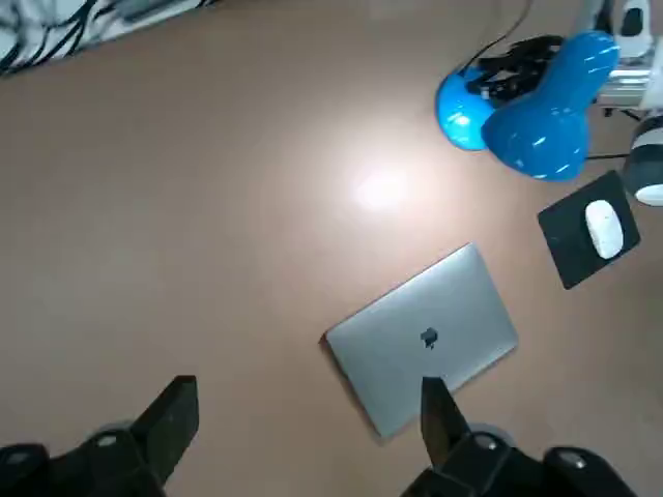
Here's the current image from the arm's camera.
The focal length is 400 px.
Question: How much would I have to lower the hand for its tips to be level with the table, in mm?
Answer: 464

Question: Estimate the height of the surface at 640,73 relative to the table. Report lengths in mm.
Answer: 225

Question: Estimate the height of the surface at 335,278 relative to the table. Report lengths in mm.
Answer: 0

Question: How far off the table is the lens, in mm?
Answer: 614

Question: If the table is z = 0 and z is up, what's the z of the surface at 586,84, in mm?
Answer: 295

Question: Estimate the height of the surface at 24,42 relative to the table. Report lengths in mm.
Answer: 24

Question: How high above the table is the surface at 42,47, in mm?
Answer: 16

